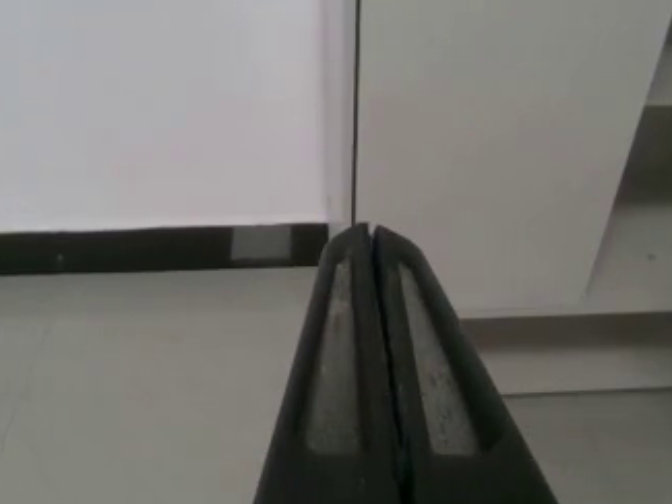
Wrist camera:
Q: Does pixel <561, 308> sit beyond the 300 millimetres mark from the camera?
A: Yes
Q: Estimate the distance from the camera to pixel <240, 116>. A rough figure will do.
A: Pixel <240, 116> appears at a camera distance of 669 millimetres.
Q: Compare the depth of pixel <464, 100> and pixel <67, 364>; which is closer to the camera?
A: Of pixel <464, 100> and pixel <67, 364>, the shallower in depth is pixel <464, 100>.
Q: What's the range from the camera to pixel <27, 124>? A rough figure will do.
A: Pixel <27, 124> appears at a camera distance of 654 millimetres.
Q: Pixel <635, 370> is how far from the camera? A rough figure will do.
A: The camera depth at pixel <635, 370> is 658 millimetres.
